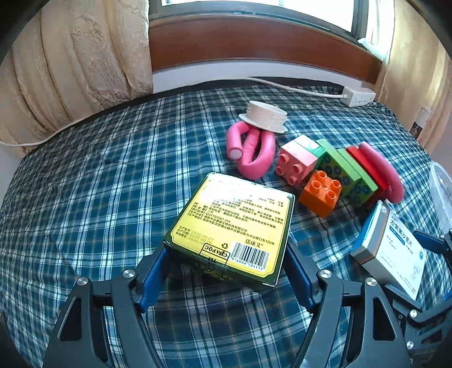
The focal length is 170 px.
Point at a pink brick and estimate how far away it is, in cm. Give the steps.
Pixel: (296, 162)
Edges: (279, 149), (308, 175)
Apparent size = √((308 - 279)² + (175 - 149)²) = 39 px
Physical size ≈ 3.4 cm
Depth = focal length · physical size / apparent size = 170 · 3.4 / 39 = 14.8 cm
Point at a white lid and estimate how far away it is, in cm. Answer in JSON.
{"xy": [265, 116], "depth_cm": 17.9}
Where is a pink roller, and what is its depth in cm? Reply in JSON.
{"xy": [251, 151], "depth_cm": 16.6}
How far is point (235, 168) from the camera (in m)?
0.17
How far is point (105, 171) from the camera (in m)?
0.18
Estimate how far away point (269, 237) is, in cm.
9.1
